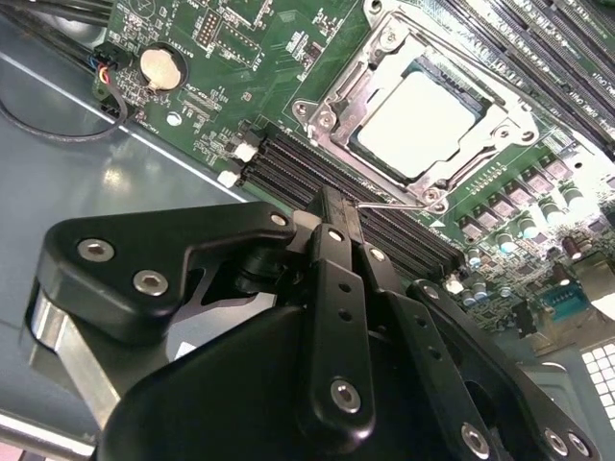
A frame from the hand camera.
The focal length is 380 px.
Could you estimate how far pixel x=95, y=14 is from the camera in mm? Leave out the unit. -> 185
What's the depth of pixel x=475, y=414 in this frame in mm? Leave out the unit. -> 71
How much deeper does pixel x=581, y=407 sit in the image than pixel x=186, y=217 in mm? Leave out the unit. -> 117
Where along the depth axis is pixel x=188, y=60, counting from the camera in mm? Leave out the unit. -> 184
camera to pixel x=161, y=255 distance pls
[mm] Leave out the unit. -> 78
